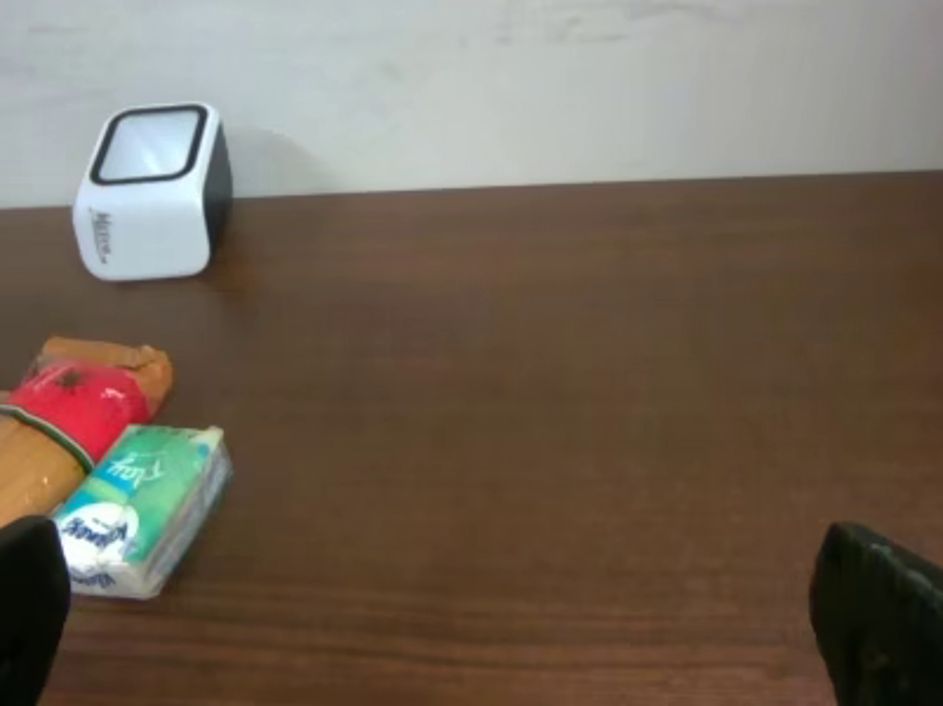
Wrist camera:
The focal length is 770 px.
how wide would u say the teal packet near (137, 509) is
(Unit: centimetres) 7.5cm.
The teal packet near (137, 509) is how far from the camera, in centimetres? 30.4cm.
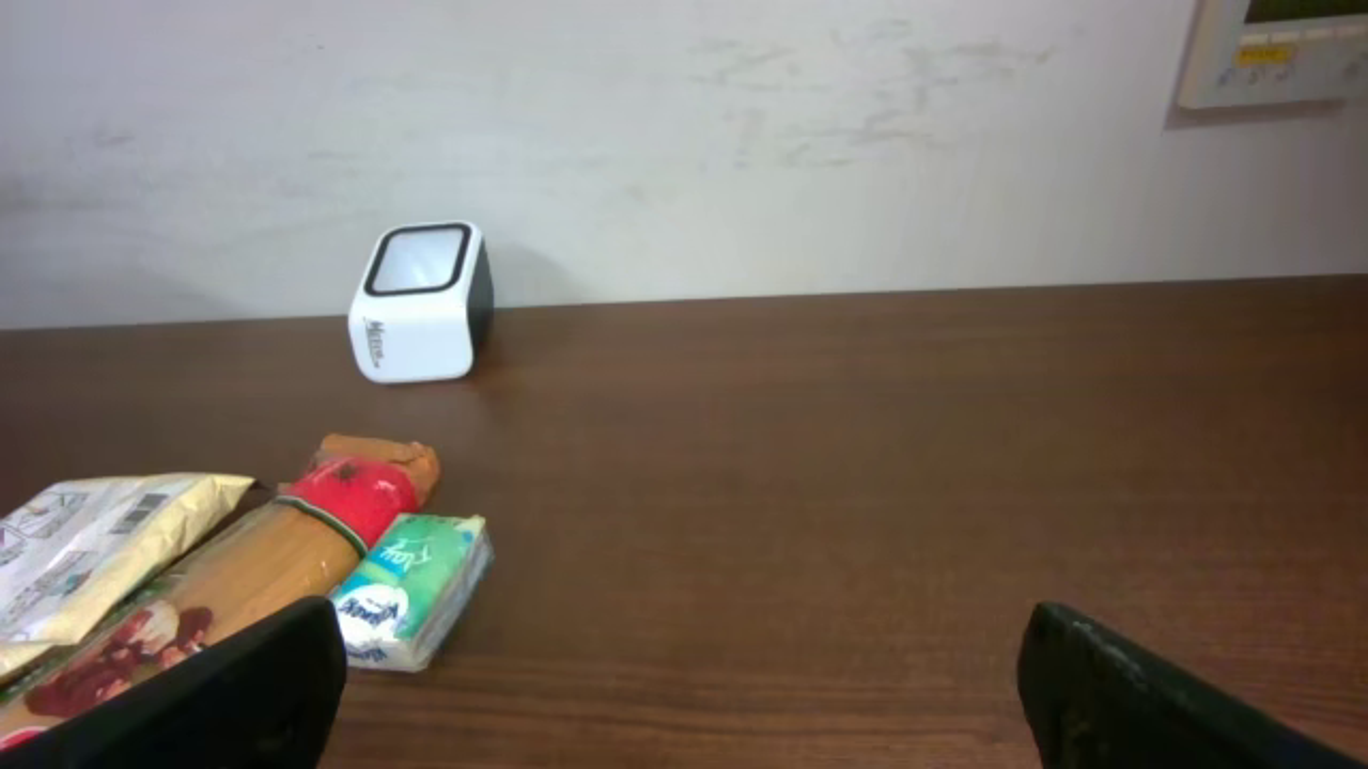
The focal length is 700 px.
The teal packet near (400, 599) is how far from the camera, in centimetres? 29.9cm.
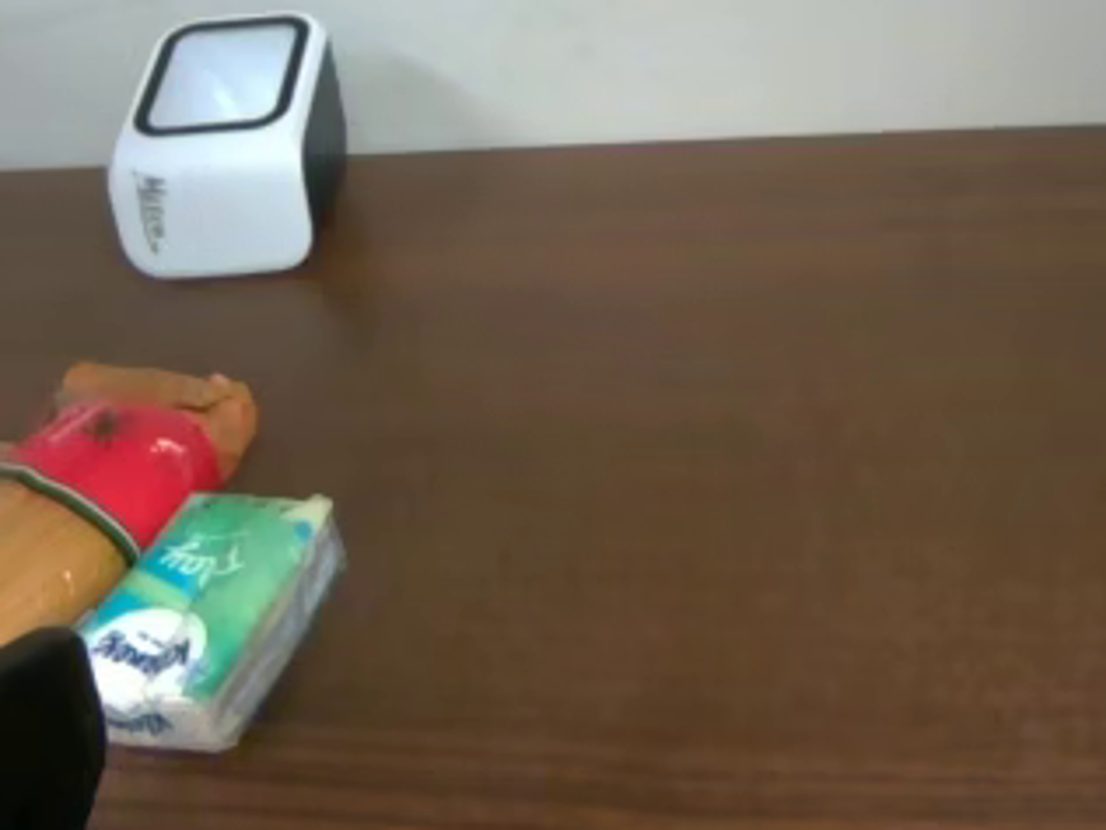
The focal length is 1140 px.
The teal packet near (194, 632) is how far from the camera, in centimetres? 29.9cm.
